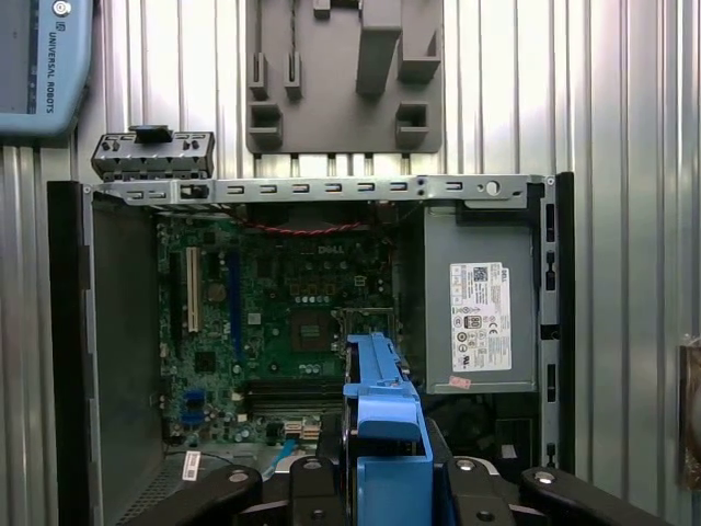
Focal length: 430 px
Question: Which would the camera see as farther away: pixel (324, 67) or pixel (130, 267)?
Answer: Ranking pixel (324, 67) and pixel (130, 267) by depth, the farther comes out as pixel (324, 67).

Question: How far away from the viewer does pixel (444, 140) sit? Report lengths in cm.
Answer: The range from the camera to pixel (444, 140) is 46.6 centimetres.

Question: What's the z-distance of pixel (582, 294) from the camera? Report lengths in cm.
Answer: The depth at pixel (582, 294) is 46.9 centimetres.

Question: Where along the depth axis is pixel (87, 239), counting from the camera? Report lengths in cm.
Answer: The distance between the lens and pixel (87, 239) is 29.7 centimetres.

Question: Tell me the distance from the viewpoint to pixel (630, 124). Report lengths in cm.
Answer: Looking through the camera, pixel (630, 124) is about 46.7 centimetres away.

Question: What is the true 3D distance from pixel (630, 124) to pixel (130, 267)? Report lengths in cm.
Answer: From pixel (630, 124) to pixel (130, 267) it is 52.9 centimetres.

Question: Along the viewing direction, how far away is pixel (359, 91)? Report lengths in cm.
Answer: Pixel (359, 91) is at a depth of 45.3 centimetres.

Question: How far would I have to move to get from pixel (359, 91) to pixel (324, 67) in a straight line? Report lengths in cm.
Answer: distance from pixel (359, 91) to pixel (324, 67) is roughly 4.6 centimetres

